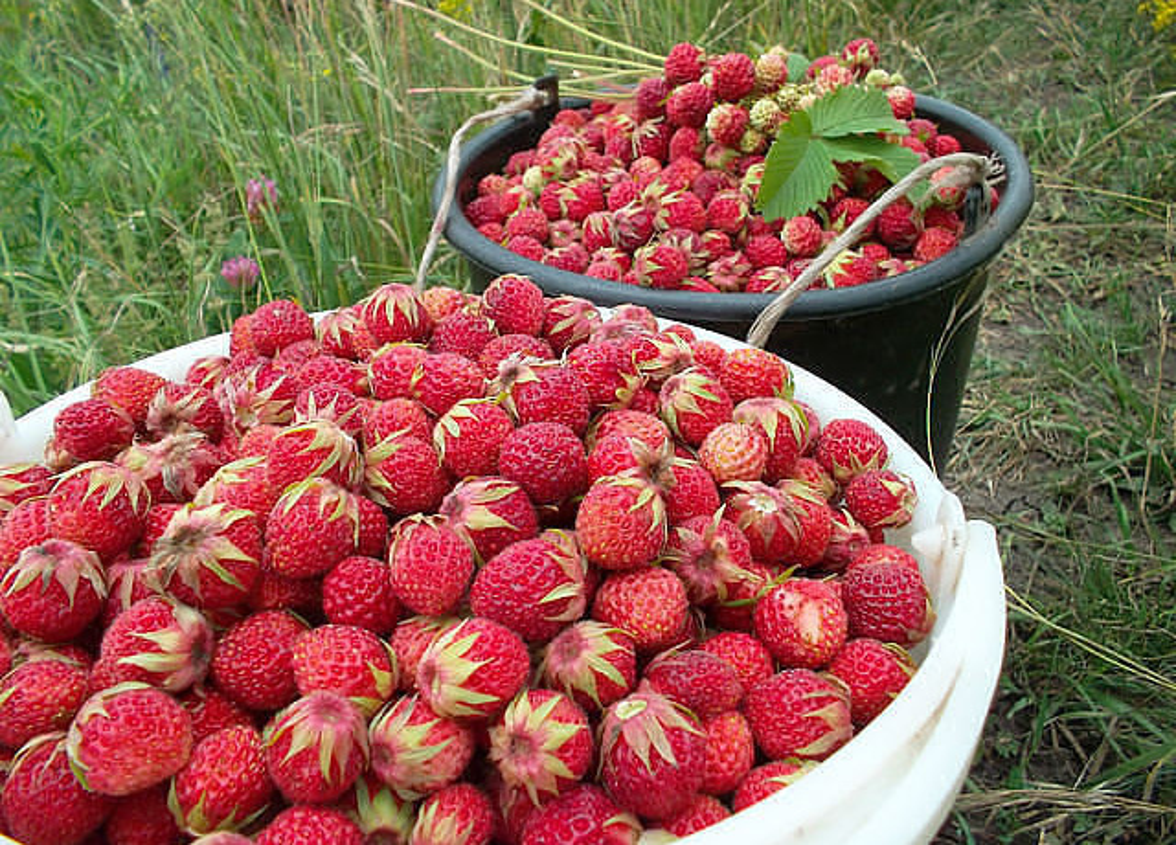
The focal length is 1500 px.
Need depth of the spot at pixel x=849, y=338 from the camera. Round it. Don't use digits. Answer: Sixty centimetres.
Roughly how far is the plastic bucket rim seen at x=752, y=305 from the bucket handle seen at x=846, y=239 in the actual scene? Round it. Don't use digits. Answer: Six centimetres.
What depth does the camera see the black bucket seen at x=820, y=327 at? Round it. Don't use digits. Answer: Fifty-nine centimetres.
More than 41 centimetres between the camera and the plastic bucket rim seen at x=752, y=305? Answer yes or no. Answer: Yes.
Compute the depth of the bucket handle seen at x=846, y=239 in camera coordinates. Round it. Don't use digits. Answer: Fifty-two centimetres.
How far away does the green strawberry leaf seen at x=853, y=112 sit from the point where this was shot? Round it. Don't use digits. Answer: Sixty-three centimetres.
What's nearer the camera in this picture, the spot at pixel x=636, y=623 or the spot at pixel x=390, y=263? Answer: The spot at pixel x=636, y=623.
